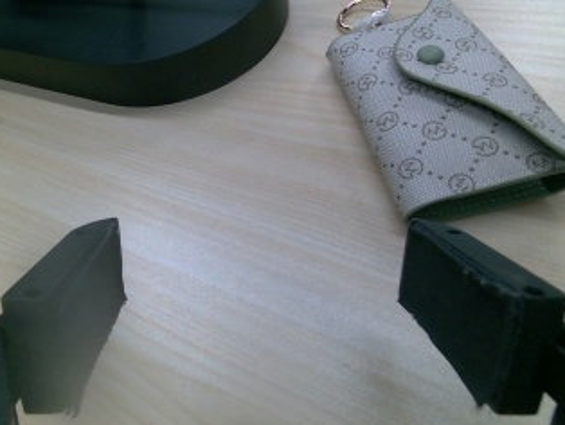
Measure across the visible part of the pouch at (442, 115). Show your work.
Actual size ≈ 6.2 cm
Edge pixels: (374, 148), (523, 77)
Size in the image = sqrt((523 - 374)^2 + (148 - 77)^2) = 165 px
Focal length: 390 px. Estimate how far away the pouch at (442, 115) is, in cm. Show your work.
Distance = focal length * actual size / size in the image = 390 * 6.2 / 165 = 14.7 cm
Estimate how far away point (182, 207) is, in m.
0.179
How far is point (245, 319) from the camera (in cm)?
14.7
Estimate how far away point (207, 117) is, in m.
0.207
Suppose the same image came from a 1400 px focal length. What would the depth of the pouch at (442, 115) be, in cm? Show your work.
Distance = focal length * actual size / size in the image = 1400 * 6.2 / 165 = 52.6 cm
